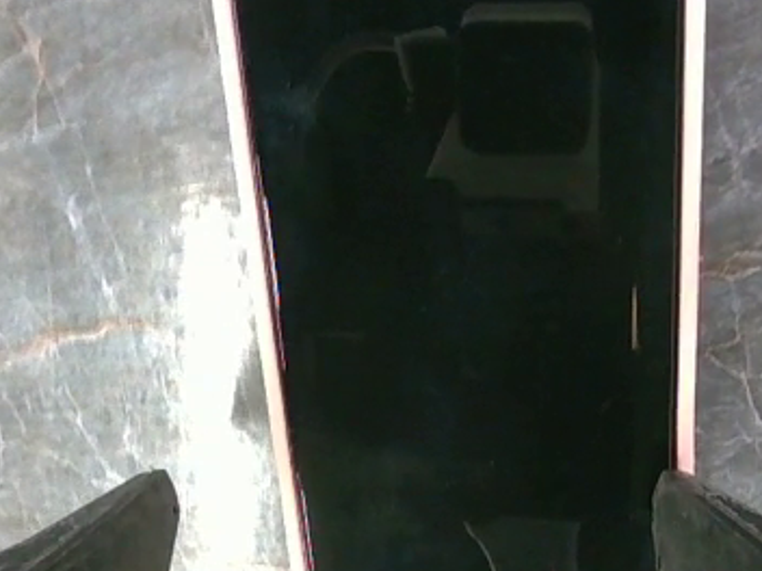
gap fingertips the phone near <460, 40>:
76 mm
